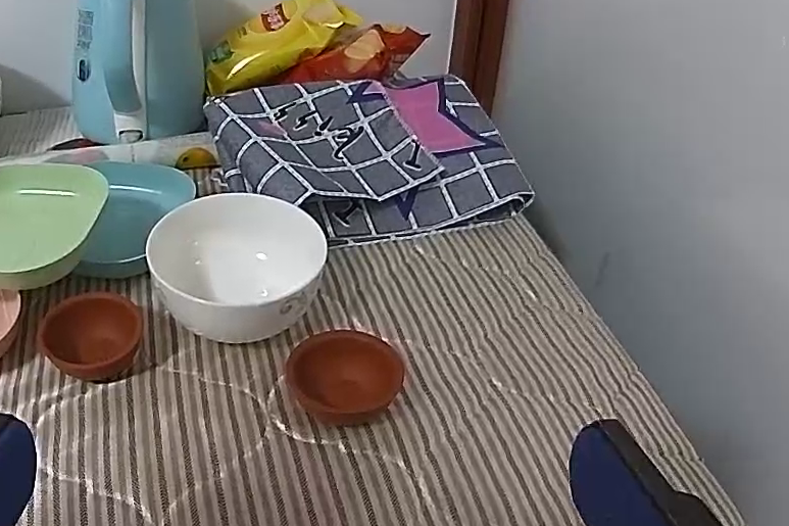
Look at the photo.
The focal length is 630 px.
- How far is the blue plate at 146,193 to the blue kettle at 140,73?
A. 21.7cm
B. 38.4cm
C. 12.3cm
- C
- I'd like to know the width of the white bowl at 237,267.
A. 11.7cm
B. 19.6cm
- A
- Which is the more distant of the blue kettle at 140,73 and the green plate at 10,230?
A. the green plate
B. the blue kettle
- B
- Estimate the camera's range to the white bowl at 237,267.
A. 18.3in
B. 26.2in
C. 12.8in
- A
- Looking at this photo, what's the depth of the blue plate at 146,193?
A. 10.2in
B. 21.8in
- B
